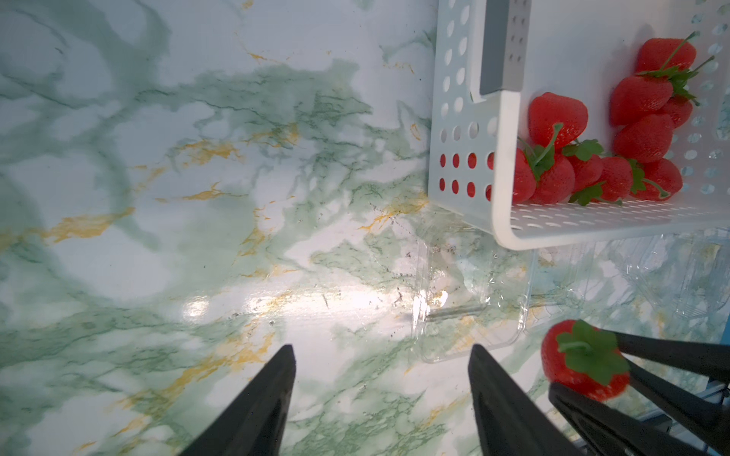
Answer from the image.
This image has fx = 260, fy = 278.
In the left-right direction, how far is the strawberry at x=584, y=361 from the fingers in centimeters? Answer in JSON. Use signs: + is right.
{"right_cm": 11.2}
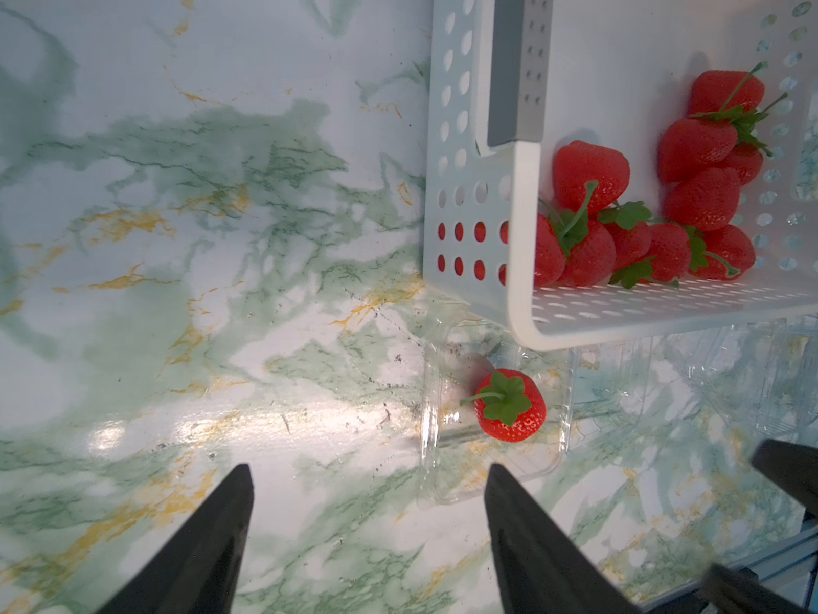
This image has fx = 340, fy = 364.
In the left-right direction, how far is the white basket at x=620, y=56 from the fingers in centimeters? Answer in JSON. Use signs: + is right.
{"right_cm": 17.3}
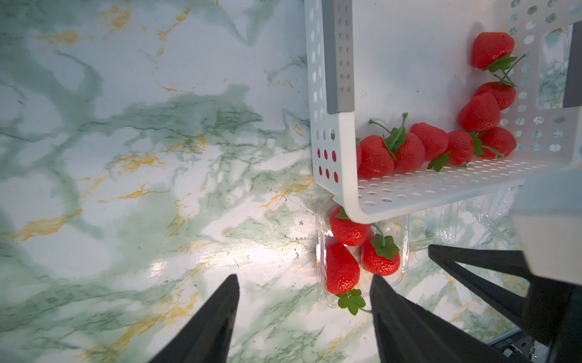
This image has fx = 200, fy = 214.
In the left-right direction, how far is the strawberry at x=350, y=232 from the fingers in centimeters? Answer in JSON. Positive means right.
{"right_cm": 4.9}
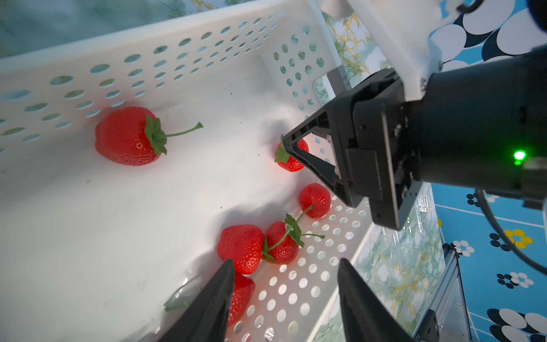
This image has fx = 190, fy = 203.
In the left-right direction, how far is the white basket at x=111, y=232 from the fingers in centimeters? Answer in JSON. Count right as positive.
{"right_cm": -12.6}
